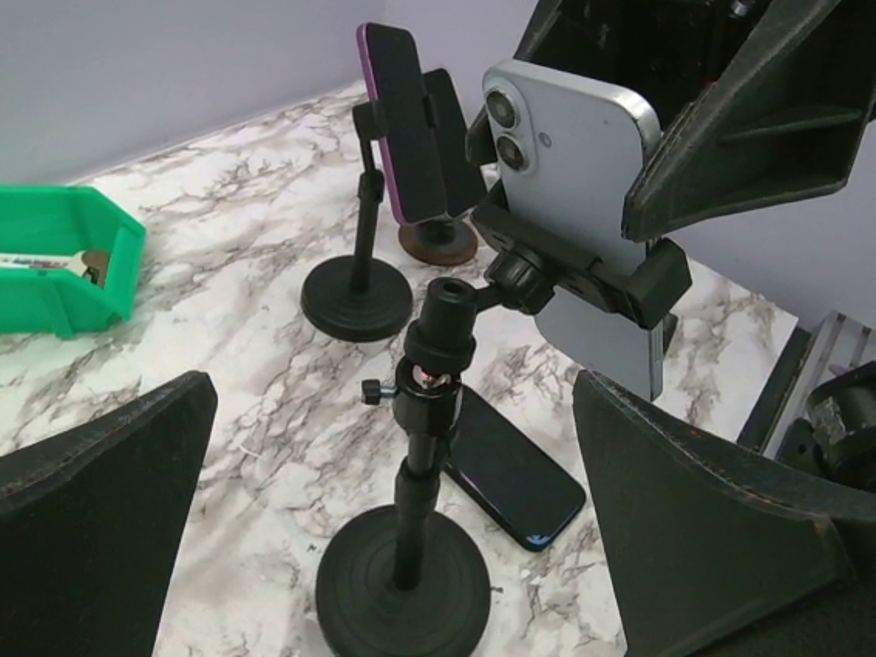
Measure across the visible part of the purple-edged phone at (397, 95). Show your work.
Physical size: about 14.4 cm
Edges: (383, 25), (423, 220)
Size in the image = sqrt((423 - 383)^2 + (220 - 25)^2) = 199 px
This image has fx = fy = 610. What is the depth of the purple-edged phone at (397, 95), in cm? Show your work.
Distance = focal length * physical size / size in the image = 610 * 14.4 / 199 = 44.1 cm
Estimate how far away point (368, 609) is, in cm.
39.1
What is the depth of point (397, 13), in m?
0.926
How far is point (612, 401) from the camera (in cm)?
12.2
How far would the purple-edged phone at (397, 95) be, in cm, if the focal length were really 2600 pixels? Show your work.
Distance = focal length * physical size / size in the image = 2600 * 14.4 / 199 = 188.1 cm
